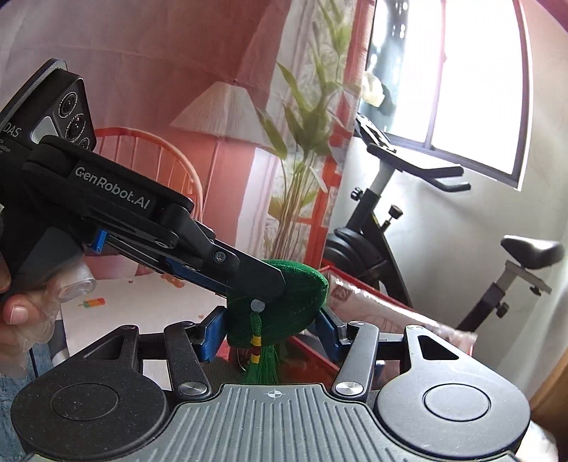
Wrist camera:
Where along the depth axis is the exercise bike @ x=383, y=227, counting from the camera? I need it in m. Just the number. 0.918
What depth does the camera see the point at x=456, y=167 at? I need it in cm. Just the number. 54.2
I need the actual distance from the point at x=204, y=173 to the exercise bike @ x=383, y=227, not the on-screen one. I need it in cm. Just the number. 67.4
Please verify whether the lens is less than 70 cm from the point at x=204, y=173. Yes.
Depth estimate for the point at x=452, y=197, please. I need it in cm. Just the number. 92.7
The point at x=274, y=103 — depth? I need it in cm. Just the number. 58.3
